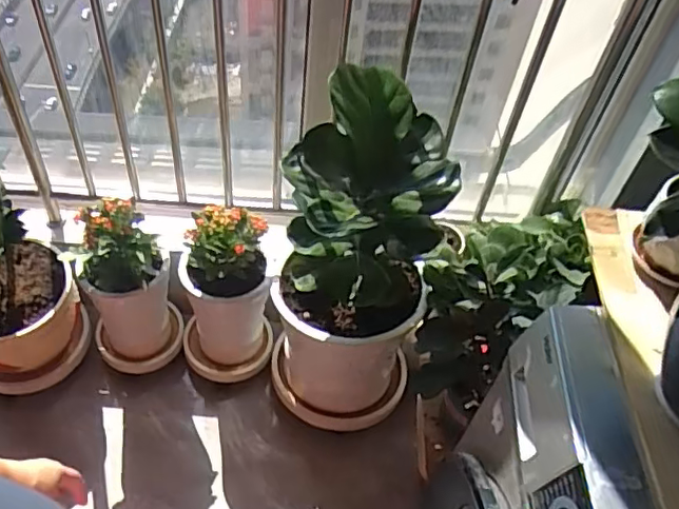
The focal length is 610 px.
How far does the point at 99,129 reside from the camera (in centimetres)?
181.8

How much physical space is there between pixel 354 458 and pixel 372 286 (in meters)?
0.526

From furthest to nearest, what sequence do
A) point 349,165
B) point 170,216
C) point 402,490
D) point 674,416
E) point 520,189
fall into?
point 520,189, point 170,216, point 402,490, point 349,165, point 674,416

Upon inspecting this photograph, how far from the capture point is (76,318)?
61.37 inches

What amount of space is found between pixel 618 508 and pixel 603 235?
35.7cm

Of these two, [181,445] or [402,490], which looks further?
[181,445]

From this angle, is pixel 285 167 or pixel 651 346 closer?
pixel 651 346

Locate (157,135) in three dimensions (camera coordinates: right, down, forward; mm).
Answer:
(-559, -365, 1826)

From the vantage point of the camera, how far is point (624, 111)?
1361 mm

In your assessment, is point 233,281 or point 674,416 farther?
point 233,281

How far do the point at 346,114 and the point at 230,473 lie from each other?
3.013 ft

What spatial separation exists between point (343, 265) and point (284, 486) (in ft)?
1.941

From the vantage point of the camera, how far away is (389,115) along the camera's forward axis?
1.180m

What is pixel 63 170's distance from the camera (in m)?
1.714

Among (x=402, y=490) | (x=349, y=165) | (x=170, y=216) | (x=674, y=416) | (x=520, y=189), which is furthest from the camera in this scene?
(x=520, y=189)

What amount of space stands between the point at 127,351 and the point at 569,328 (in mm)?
1195

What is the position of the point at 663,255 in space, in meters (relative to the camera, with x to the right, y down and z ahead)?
(0.367, 0.004, 0.800)

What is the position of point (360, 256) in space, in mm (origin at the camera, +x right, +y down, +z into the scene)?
(33, 6, 1234)

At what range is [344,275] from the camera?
1288 millimetres

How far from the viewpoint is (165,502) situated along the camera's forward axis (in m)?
1.390

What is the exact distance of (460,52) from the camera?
1334 mm

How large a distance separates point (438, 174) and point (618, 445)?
1.704ft

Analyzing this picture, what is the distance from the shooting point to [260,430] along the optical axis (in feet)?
5.111
